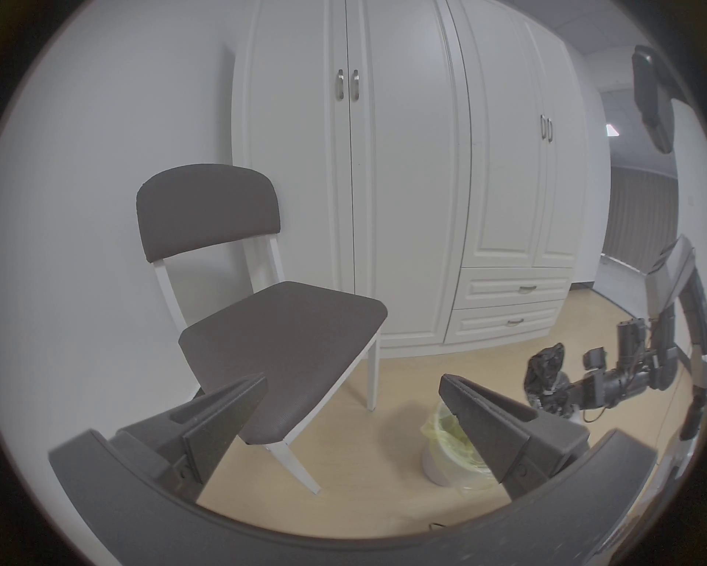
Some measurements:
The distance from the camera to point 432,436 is 31.8 centimetres.
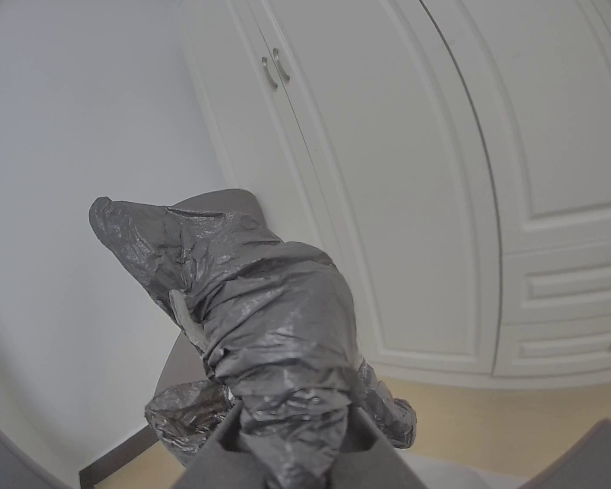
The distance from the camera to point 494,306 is 43.2 centimetres.
